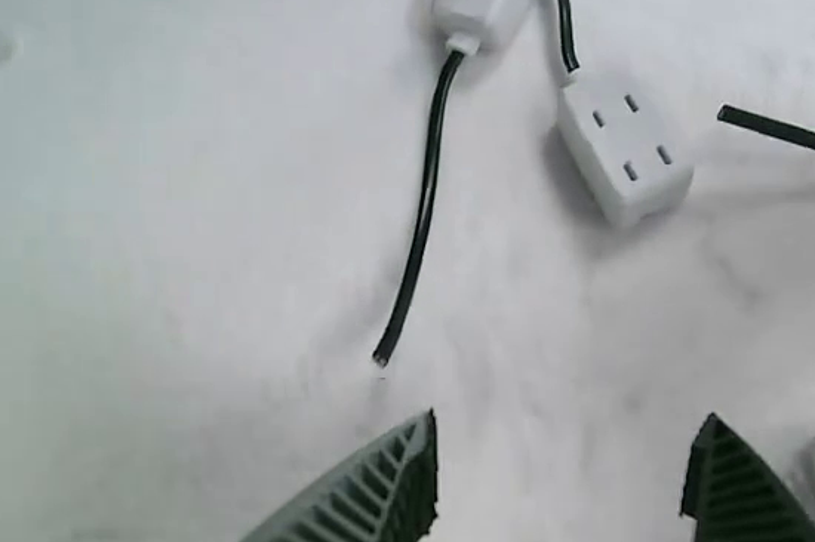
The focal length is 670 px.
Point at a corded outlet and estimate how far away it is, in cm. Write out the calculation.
Position in the image: (637, 169)
Endpoints: (579, 76), (661, 210)
Size in pixels = √((661 − 579)² + (210 − 76)²) = 157 px
Real size ≈ 5.3 cm
Distance = focal length × real size ÷ size in pixels = 670 × 5.3 ÷ 157 = 22.6 cm
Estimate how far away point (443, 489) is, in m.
0.224
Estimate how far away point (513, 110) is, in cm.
24.8
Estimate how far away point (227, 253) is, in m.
0.252
